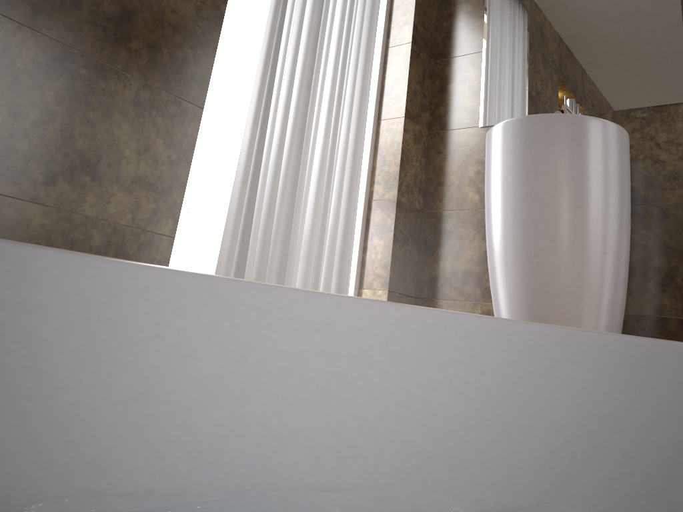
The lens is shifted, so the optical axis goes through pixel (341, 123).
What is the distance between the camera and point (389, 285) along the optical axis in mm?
2208

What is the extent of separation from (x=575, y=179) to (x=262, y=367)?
1.50 meters

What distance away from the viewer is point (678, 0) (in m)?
2.10

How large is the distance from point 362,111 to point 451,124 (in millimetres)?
587

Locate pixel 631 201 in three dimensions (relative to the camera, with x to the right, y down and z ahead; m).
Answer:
(0.99, 0.27, 1.97)

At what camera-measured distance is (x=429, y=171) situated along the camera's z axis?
8.23 feet

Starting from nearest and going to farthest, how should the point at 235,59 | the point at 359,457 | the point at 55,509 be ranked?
the point at 55,509, the point at 359,457, the point at 235,59

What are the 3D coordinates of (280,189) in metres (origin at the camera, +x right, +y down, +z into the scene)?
(-0.18, 0.20, 1.72)

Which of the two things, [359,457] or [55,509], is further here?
[359,457]

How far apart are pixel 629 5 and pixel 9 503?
239 cm

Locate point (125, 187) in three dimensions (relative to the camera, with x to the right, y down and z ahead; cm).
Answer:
(-52, 15, 138)

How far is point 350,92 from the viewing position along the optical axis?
2.08 meters

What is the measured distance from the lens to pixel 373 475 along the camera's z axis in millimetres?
369

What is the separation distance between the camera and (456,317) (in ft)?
1.60

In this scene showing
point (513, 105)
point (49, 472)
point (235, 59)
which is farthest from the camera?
point (235, 59)

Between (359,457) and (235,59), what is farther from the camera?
(235,59)

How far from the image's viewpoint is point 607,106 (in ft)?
6.97

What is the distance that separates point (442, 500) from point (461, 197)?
2.05 metres

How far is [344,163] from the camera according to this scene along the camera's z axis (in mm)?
1989

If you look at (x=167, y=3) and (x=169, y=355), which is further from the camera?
(x=167, y=3)

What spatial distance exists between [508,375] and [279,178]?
1302mm

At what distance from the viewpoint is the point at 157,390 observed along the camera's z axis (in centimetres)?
35

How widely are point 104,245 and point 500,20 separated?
6.22ft
